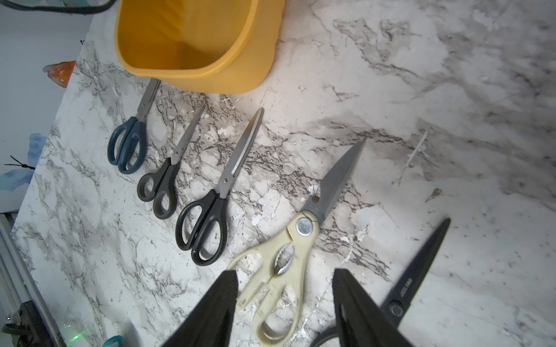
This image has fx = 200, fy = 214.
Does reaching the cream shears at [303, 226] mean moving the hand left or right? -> My answer: right.
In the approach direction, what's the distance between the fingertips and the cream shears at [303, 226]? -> Around 0.068 metres forward.
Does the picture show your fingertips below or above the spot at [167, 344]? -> In the picture, the fingertips are above the spot at [167, 344].
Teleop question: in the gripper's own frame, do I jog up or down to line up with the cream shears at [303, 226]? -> The gripper should go down.
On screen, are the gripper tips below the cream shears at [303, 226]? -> Yes.
